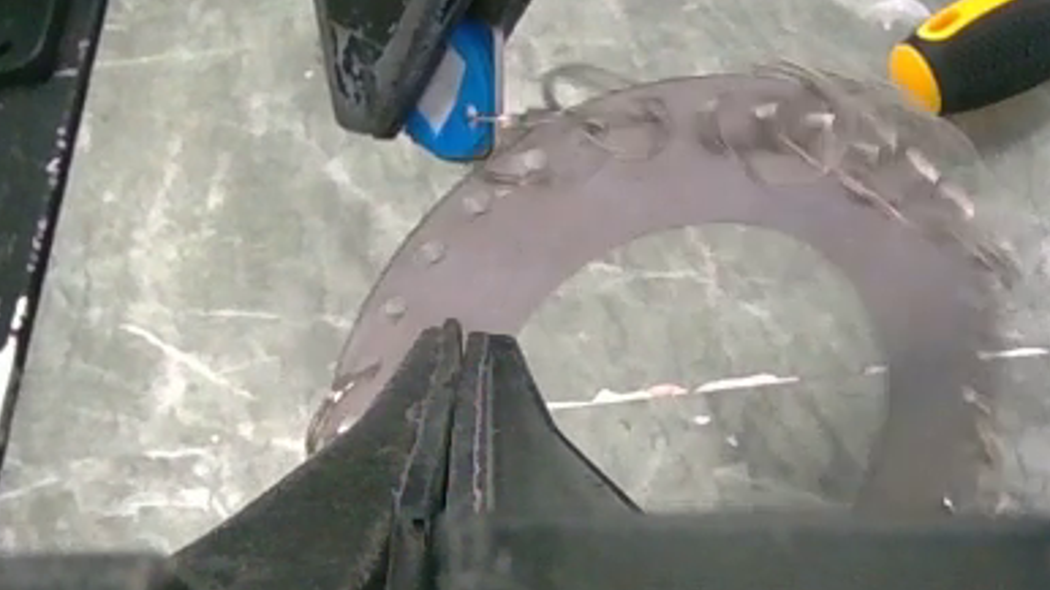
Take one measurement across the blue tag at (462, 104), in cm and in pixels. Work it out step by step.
Physical size ≈ 2.2 cm
Opposite edges: (437, 156), (499, 32)
Apparent size = √((499 - 437)² + (156 - 32)²) = 139 px
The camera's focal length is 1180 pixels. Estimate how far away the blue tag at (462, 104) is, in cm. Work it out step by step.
Distance from the camera = focal length · physical size / apparent size = 1180 · 2.2 / 139 = 18.7 cm
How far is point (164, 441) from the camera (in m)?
0.321
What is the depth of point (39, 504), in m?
0.319
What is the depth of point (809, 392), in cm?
28.7
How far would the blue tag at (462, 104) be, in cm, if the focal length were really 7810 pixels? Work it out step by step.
Distance from the camera = focal length · physical size / apparent size = 7810 · 2.2 / 139 = 123.6 cm
